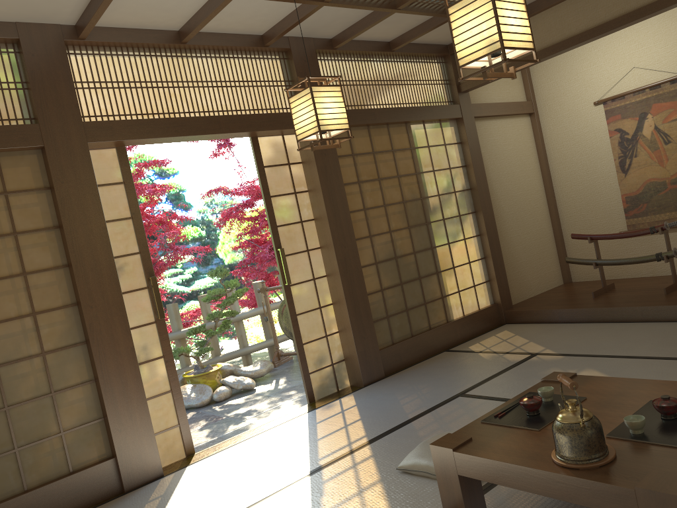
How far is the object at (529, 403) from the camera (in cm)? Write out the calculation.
Opposite edges: (519, 402), (542, 402)
Actual span ~ 10.3 cm
Span in pixels = 542 - 519 = 23 px
Focal length ~ 590 px
Depth = focal length * actual span / span in pixels = 590 * 10.3 / 23 = 264.2 cm
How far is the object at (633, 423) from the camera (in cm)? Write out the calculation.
Opposite edges: (623, 421), (645, 421)
Actual span ~ 8.2 cm
Span in pixels = 645 - 623 = 22 px
Depth = focal length * actual span / span in pixels = 590 * 8.2 / 22 = 219.9 cm
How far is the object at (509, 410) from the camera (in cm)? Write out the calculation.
Opposite edges: (495, 417), (519, 404)
Actual span ~ 12.6 cm
Span in pixels = sqrt((519 - 495)**2 + (417 - 404)**2) = 27 px
Depth = focal length * actual span / span in pixels = 590 * 12.6 / 27 = 275.3 cm
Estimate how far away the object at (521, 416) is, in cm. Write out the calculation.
Opposite edges: (482, 423), (561, 401)
Actual span ~ 37.2 cm
Span in pixels = sqrt((561 - 482)**2 + (423 - 401)**2) = 82 px
Depth = focal length * actual span / span in pixels = 590 * 37.2 / 82 = 267.7 cm
